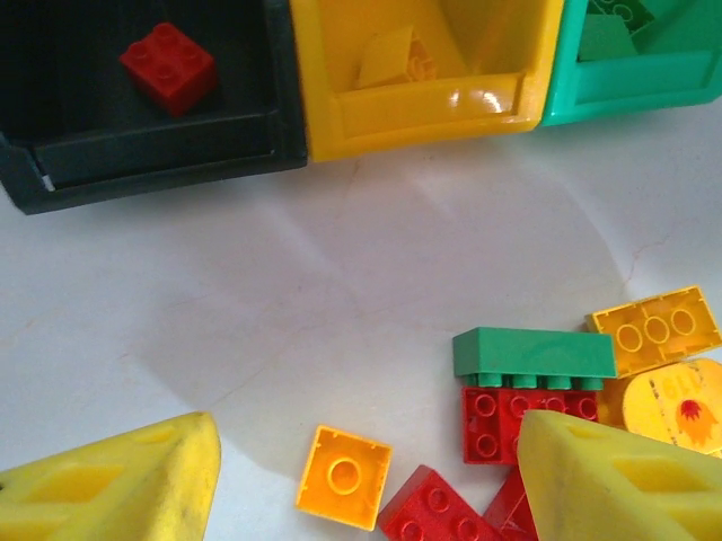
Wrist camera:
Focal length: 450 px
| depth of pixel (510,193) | 24.7 centimeters |
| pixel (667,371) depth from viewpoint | 19.5 centimeters |
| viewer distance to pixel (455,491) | 17.9 centimeters |
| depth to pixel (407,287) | 22.1 centimeters |
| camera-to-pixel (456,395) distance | 20.9 centimeters |
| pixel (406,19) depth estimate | 26.7 centimeters |
